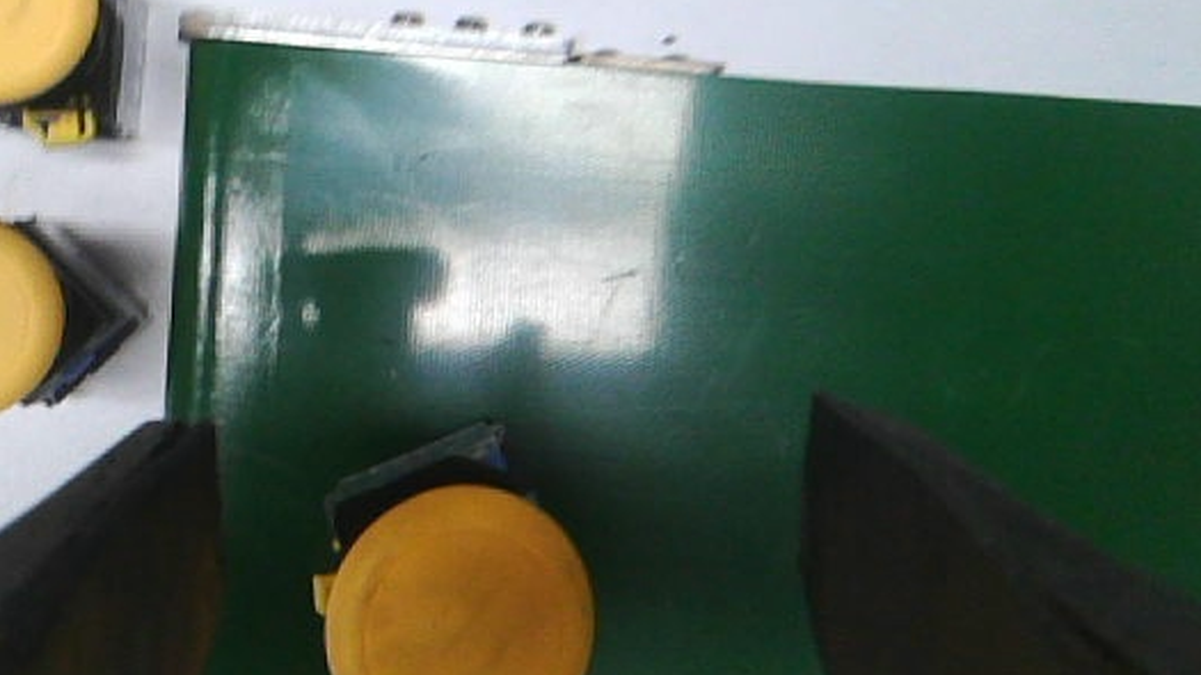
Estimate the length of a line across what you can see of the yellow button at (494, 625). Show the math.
Physical size ≈ 4.0 cm
Opposite edges: (325, 625), (593, 625)
Size in the image = 593 - 325 = 268 px
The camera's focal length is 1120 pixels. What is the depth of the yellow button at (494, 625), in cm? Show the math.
Distance from the camera = focal length × physical size / size in the image = 1120 × 4.0 / 268 = 16.7 cm
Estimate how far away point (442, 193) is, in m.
0.23
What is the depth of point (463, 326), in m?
0.23
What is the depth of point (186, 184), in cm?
23.0
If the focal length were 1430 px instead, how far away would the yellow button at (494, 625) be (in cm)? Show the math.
Distance from the camera = focal length × physical size / size in the image = 1430 × 4.0 / 268 = 21.3 cm
